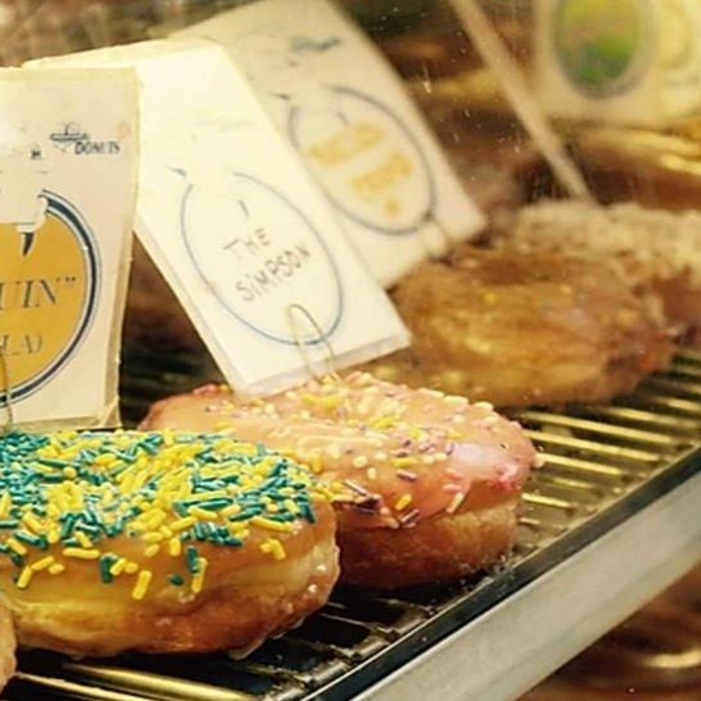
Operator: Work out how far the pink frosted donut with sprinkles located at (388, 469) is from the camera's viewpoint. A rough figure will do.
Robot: Around 61 cm
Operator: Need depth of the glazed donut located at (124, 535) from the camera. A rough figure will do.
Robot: Around 56 cm
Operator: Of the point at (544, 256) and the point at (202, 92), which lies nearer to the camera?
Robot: The point at (202, 92)
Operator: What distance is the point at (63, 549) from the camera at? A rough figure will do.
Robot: Around 56 cm
